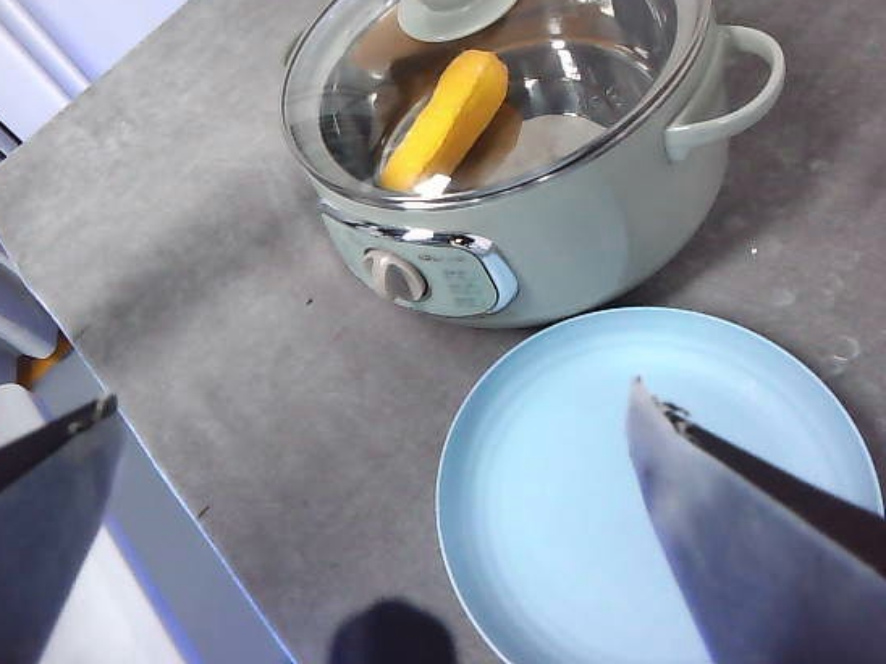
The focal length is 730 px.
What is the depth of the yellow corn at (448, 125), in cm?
47.8
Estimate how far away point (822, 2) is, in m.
0.500
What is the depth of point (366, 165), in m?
0.458
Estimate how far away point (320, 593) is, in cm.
9.6
